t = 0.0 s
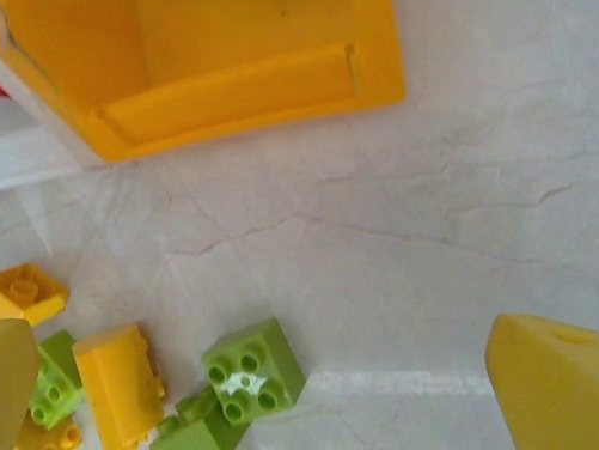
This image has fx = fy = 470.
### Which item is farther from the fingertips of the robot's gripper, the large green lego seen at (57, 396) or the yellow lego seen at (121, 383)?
large green lego

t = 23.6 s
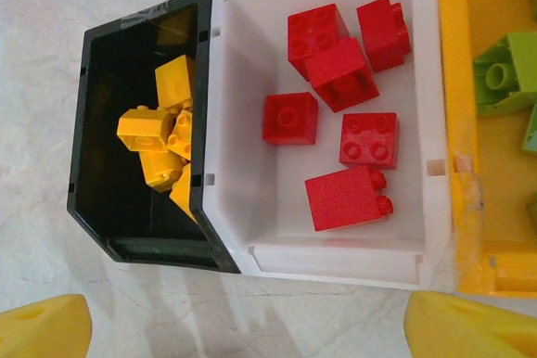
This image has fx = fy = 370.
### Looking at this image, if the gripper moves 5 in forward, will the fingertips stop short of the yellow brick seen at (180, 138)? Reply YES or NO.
YES

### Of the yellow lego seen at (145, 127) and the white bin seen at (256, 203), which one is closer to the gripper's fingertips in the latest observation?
white bin

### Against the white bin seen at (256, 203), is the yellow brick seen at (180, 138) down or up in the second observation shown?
up

